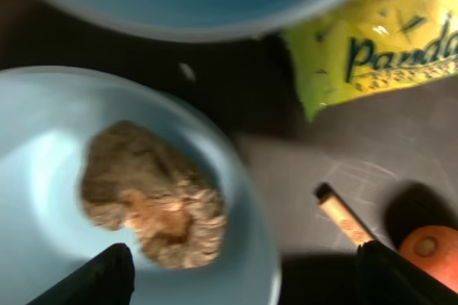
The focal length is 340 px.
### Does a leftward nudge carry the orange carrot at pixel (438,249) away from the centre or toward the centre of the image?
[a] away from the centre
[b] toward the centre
b

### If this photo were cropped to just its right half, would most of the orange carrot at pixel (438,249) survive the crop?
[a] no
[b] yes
b

